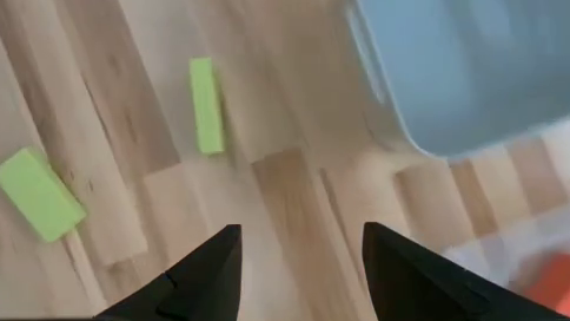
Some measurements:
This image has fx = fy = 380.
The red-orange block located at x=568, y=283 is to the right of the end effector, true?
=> Yes
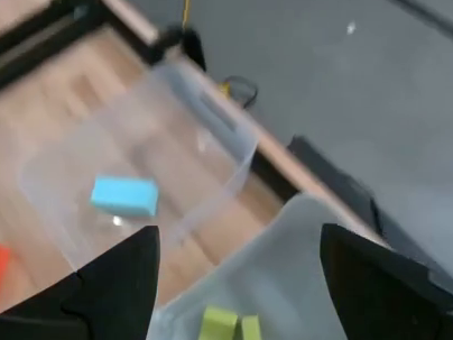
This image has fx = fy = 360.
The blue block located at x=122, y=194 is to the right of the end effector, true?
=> No
